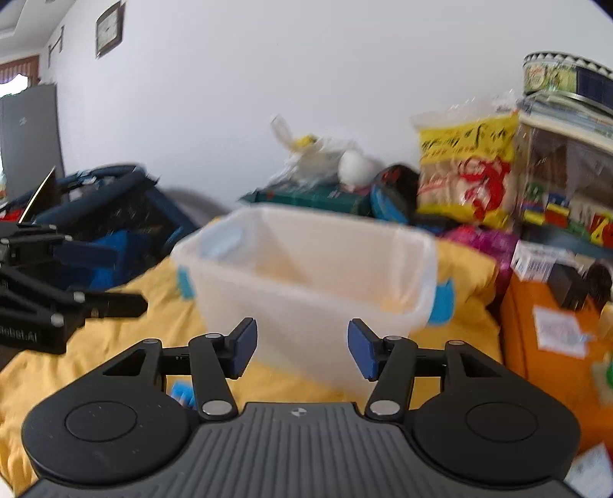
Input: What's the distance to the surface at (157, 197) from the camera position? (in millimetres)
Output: Approximately 791 mm.
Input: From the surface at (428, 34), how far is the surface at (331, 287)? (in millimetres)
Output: Approximately 631 mm.
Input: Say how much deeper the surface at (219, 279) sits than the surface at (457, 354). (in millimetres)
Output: Approximately 204 mm.
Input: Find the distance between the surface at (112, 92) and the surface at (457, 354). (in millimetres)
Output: Approximately 1713 mm.
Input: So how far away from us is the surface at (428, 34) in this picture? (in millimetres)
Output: Approximately 474 mm.
